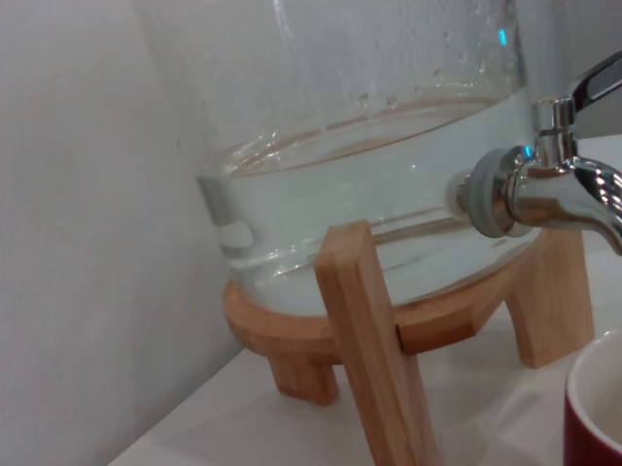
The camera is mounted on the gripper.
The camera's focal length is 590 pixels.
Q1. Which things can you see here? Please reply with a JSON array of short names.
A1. ["glass container of clear liquid", "metal spigot", "wooden stand", "red cup", "white surface", "wall"]

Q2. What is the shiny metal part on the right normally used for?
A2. Dispensing liquid

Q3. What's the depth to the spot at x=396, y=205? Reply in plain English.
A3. The camera is separated from the spot at x=396, y=205 by 21.6 centimeters.

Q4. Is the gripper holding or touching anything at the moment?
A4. No gripper is visible in the photo, so I can't see it holding or touching anything.

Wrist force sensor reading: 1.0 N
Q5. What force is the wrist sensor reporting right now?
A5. The wrist force sensor is reporting 1.0 N.

